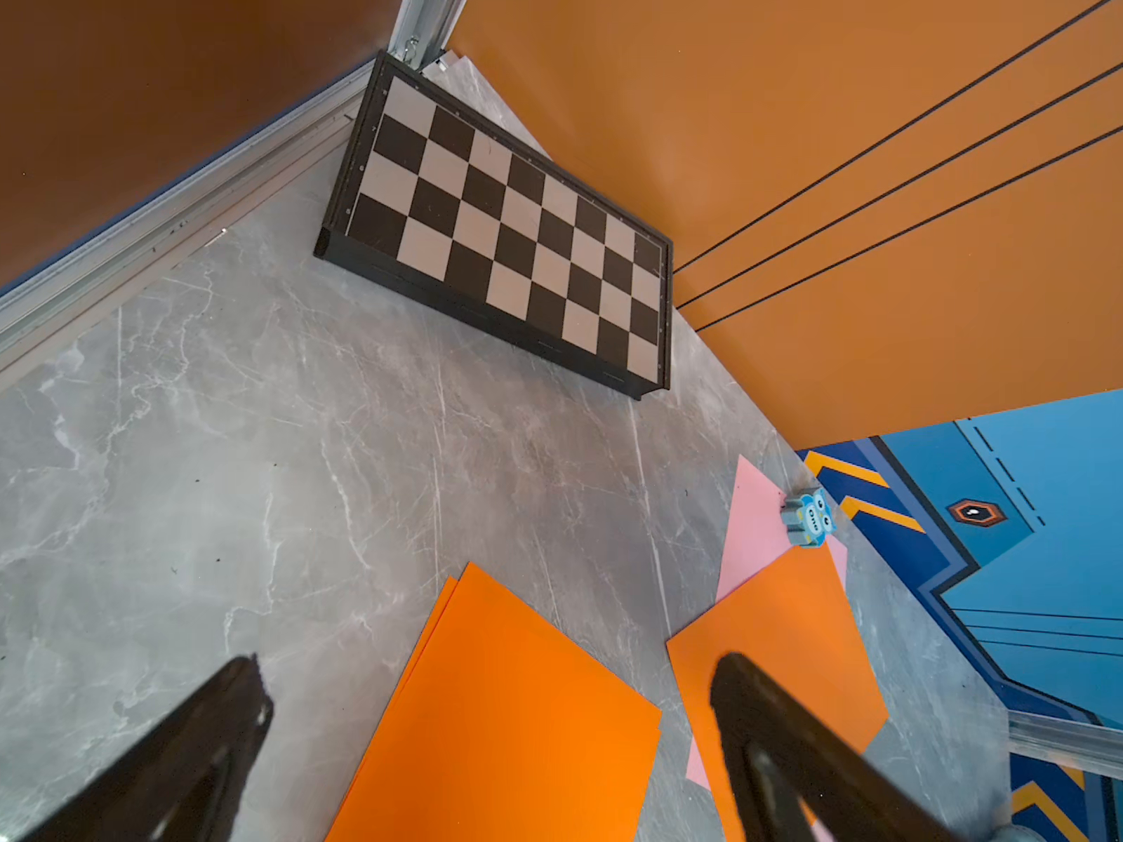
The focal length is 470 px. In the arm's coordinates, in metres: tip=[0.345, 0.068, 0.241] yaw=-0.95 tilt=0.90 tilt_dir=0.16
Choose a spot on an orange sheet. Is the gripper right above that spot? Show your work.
Orange sheet: pixel (513, 746)
Spot straight below the gripper: (304, 610)
Gap right in the image ~ 0.145 m
Gap up in the image ~ -0.086 m
Image right, in the arm's axes = (cos(yaw), sin(yaw)) = (cos(-0.95), sin(-0.95)) = (0.582, -0.813)
Image up, in the arm's axes = (-sin(yaw), cos(yaw)) = (0.813, 0.582)
Move = gap right * image right + gap up * image up = 0.145 * (0.582, -0.813) + (-0.086) * (0.813, 0.582) = (0.014, -0.168) m
New position = tip + move = (0.345, 0.068) + (0.014, -0.168) = (0.359, -0.100) m
Length of the move = sqrt(0.014**2 + (-0.168)**2) = 0.169 m
Lined up (within 0.02 m)? 0.169 >= 0.02, so no
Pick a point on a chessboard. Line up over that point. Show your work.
Chessboard: pixel (457, 217)
Spot straight below the gripper: (304, 610)
Gap right in the image ~ 0.072 m
Gap up in the image ~ 0.259 m
Image right, in the arm's axes = (cos(yaw), sin(yaw)) = (cos(-0.95), sin(-0.95)) = (0.582, -0.813)
Image up, in the arm's axes = (-sin(yaw), cos(yaw)) = (0.813, 0.582)
Move = gap right * image right + gap up * image up = 0.072 * (0.582, -0.813) + 0.259 * (0.813, 0.582) = (0.252, 0.092) m
New position = tip + move = (0.345, 0.068) + (0.252, 0.092) = (0.597, 0.160) m
Length of the move = sqrt(0.252**2 + 0.092**2) = 0.268 m
Lined up before moving (within 0.02 m)? 0.268 >= 0.02, so no
